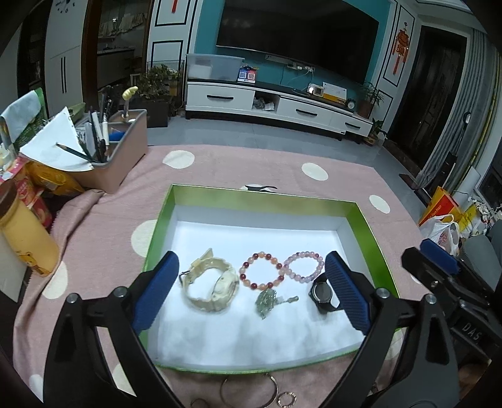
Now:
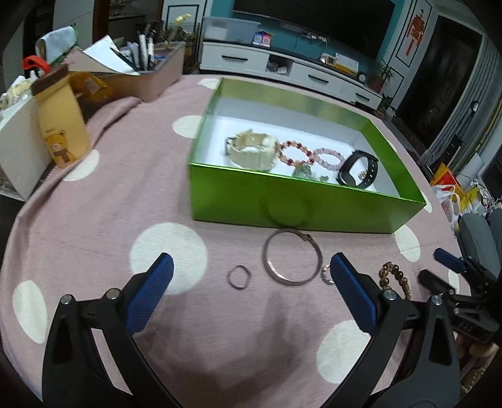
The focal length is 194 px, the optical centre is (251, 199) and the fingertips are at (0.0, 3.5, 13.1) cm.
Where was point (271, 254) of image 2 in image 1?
[227, 389]
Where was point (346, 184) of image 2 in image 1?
[320, 300]
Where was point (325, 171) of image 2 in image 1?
[296, 287]
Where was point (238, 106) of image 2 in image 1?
[197, 212]
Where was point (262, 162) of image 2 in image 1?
[216, 306]
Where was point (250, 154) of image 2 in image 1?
[201, 302]
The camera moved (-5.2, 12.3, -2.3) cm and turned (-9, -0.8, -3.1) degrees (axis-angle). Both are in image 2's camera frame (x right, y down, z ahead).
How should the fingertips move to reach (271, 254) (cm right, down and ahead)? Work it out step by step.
In image 1: (227, 389)
Lens distortion: too large to triangulate
Estimated depth ≈ 17.8 cm
Right of the camera ≈ 1.9 cm
Down from the camera ≈ 5.2 cm
From the fingertips = (right, down, depth) - fingertips = (1.9, 5.2, 17.8) - (0.0, 3.5, 13.1) = (1.9, 1.7, 4.7) cm
Between the fingers? no
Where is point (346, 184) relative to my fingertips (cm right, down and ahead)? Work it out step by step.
In image 1: (320, 300)
Lens distortion: too large to triangulate
Estimated depth ≈ 25.3 cm
Right of the camera ≈ 13.8 cm
Down from the camera ≈ -2.2 cm
From the fingertips = (right, down, depth) - fingertips = (13.8, -2.2, 25.3) - (0.0, 3.5, 13.1) = (13.8, -5.7, 12.2) cm
Between the fingers? no
